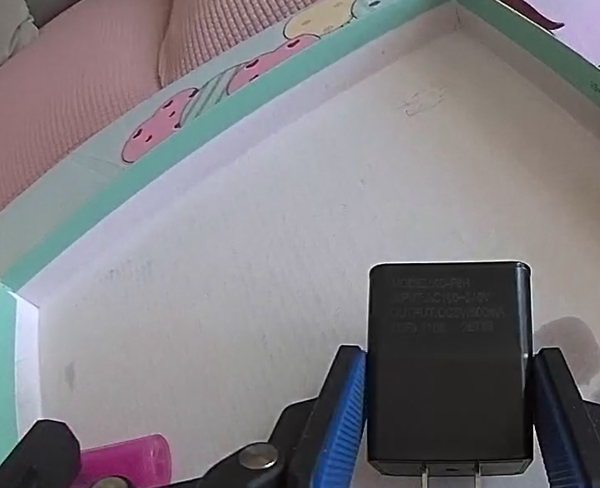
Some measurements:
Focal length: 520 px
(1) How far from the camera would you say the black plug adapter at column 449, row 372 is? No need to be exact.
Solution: 11 centimetres
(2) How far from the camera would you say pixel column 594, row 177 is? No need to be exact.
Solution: 16 centimetres
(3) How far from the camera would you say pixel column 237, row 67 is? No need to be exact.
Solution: 32 centimetres
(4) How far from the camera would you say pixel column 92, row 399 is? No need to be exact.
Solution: 21 centimetres
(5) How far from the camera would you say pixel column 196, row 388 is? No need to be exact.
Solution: 19 centimetres
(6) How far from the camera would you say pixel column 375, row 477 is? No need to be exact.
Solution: 14 centimetres
